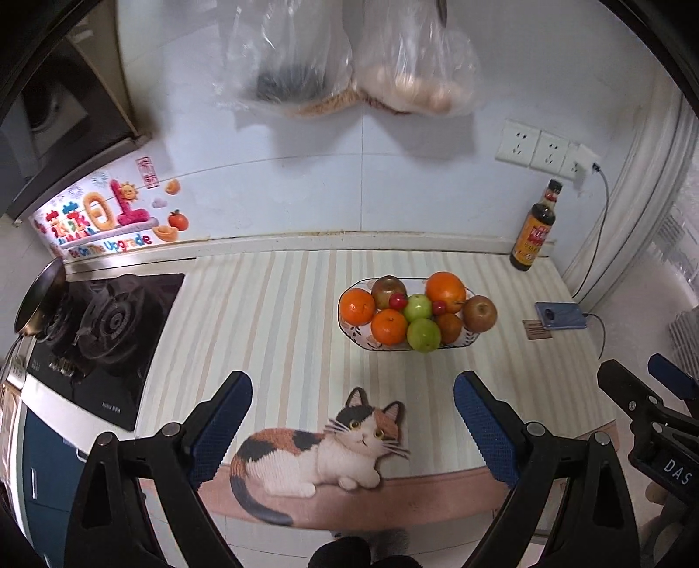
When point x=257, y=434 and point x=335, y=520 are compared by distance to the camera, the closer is point x=335, y=520.
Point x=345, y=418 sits 38.6 cm from the camera.
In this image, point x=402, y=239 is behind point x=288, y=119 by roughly 21.4 cm.
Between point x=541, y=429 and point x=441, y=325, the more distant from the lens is point x=441, y=325.
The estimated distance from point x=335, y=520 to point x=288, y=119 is 63.8 cm.
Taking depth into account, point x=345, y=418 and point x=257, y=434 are 14.3 cm apart.
